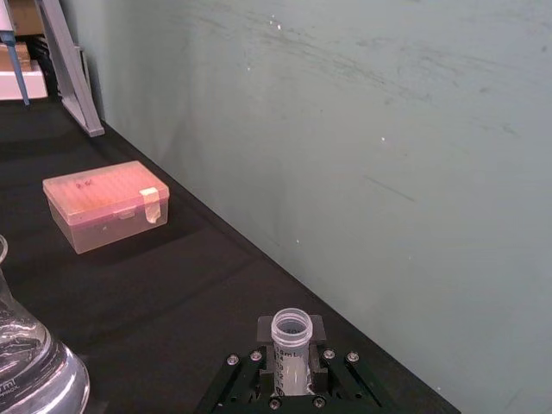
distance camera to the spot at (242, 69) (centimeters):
84.5
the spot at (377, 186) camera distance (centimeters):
68.8
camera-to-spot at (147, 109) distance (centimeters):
126.3
